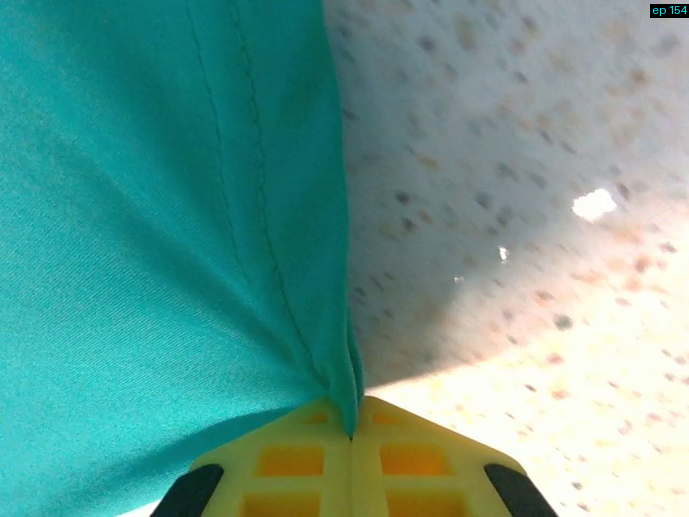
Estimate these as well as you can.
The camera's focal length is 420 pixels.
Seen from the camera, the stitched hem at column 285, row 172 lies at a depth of 7.5 cm.
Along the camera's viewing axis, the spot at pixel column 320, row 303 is 8.6 cm out.
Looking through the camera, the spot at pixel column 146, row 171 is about 7.6 cm away.
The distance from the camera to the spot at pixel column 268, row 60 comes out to 6.7 cm.
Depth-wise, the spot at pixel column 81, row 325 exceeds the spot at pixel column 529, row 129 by 2.4 cm.
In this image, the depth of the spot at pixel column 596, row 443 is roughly 10.5 cm.
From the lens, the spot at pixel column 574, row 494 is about 11.6 cm away.
